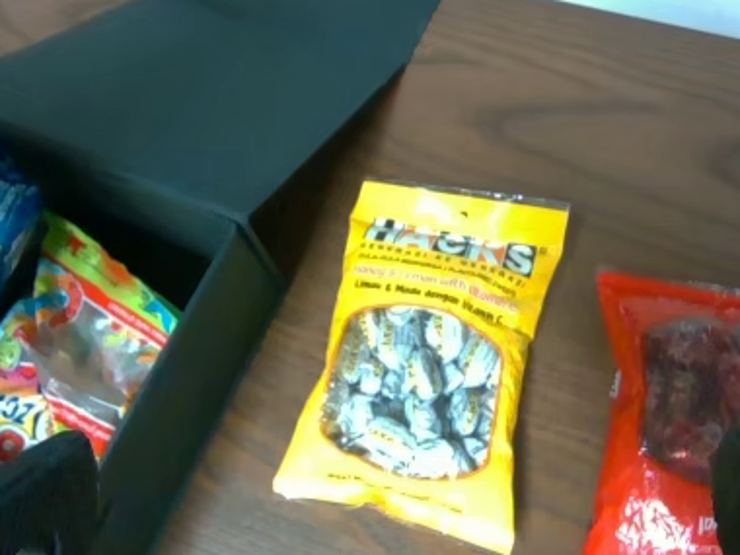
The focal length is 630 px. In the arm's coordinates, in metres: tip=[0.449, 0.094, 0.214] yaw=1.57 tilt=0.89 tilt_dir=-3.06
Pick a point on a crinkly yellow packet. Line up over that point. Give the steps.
Crinkly yellow packet: at (398, 448)
Spot straight below the gripper: (443, 531)
Error right in the image ≈ -0.020 m
Error up in the image ≈ 0.034 m
Image right, in the arm's axes = (cos(yaw), sin(yaw)) = (cos(1.57), sin(1.57)) = (0.001, 1.000)
Image up, in the arm's axes = (-sin(yaw), cos(yaw)) = (-1.000, 0.001)
Move = error right × image right + error up × image up = -0.020 × (0.001, 1.000) + 0.034 × (-1.000, 0.001) = (-0.034, -0.020) m
New position = tip + move = (0.449, 0.094) + (-0.034, -0.020) = (0.415, 0.074) m
Length of the move = √((-0.034)² + (-0.020)²) = 0.039 m
Lined up before the move (within 0.02 m)? 0.039 ≥ 0.02, so no
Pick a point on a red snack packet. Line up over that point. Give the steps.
Red snack packet: at (723, 349)
Spot straight below the gripper: (443, 531)
Error right in the image ≈ 0.127 m
Error up in the image ≈ 0.073 m
Image right, in the arm's axes = (cos(yaw), sin(yaw)) = (cos(1.57), sin(1.57)) = (0.001, 1.000)
Image up, in the arm's axes = (-sin(yaw), cos(yaw)) = (-1.000, 0.001)
Move = error right × image right + error up × image up = 0.127 × (0.001, 1.000) + 0.073 × (-1.000, 0.001) = (-0.073, 0.127) m
New position = tip + move = (0.449, 0.094) + (-0.073, 0.127) = (0.376, 0.221) m
Length of the move = √((-0.073)² + 0.127²) = 0.146 m
Lined up before the move (within 0.02 m)? 0.146 ≥ 0.02, so no
